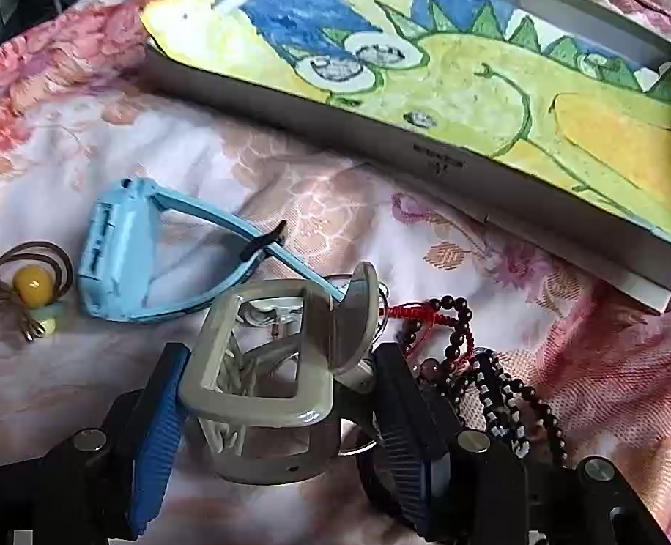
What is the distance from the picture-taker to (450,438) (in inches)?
3.20

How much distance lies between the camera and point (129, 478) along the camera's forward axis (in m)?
0.066

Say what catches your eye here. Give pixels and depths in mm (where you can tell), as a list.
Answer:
- yellow bead (30,284): 144 mm
- light blue watch (120,258): 145 mm
- grey watch (267,390)
- shallow grey box (347,141): 209 mm

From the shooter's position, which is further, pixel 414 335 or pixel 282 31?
pixel 282 31

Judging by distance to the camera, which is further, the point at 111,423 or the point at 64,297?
the point at 64,297

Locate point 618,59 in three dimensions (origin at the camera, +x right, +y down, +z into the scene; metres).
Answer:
(0.234, -0.161, 0.279)

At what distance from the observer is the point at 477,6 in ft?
1.008

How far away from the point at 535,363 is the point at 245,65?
0.752 ft

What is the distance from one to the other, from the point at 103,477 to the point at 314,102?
0.178 meters

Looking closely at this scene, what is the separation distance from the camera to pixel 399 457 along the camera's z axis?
0.284 feet

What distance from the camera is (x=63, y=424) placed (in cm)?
11.4

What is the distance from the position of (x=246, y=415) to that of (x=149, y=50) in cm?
22.3

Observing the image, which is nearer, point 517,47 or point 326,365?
point 326,365

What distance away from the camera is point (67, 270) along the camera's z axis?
169mm

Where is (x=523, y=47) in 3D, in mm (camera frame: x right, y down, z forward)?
(145, -161, 284)

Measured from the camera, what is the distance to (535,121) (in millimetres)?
239

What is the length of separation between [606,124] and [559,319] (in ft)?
0.490

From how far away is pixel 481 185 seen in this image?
0.192 metres
